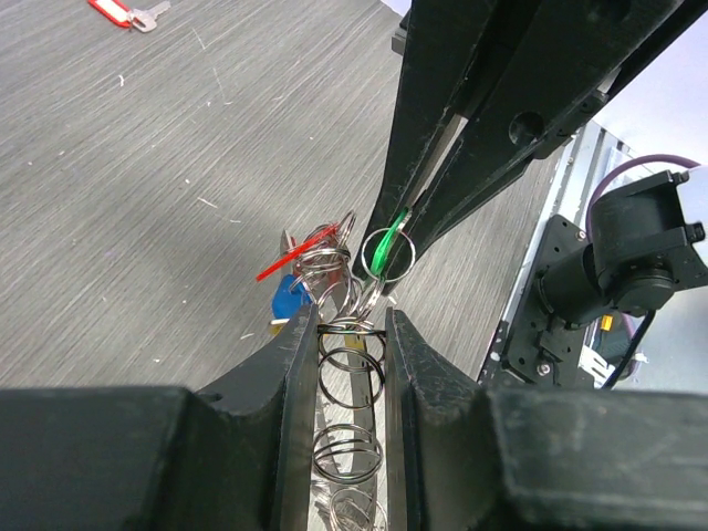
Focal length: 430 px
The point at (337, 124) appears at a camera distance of 17 inches.
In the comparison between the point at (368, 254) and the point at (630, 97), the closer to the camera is the point at (368, 254).
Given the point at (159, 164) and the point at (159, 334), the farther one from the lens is the point at (159, 164).
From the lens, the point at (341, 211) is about 15 inches away.
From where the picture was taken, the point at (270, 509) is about 3 inches away.
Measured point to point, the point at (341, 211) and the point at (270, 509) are 13 inches apart.
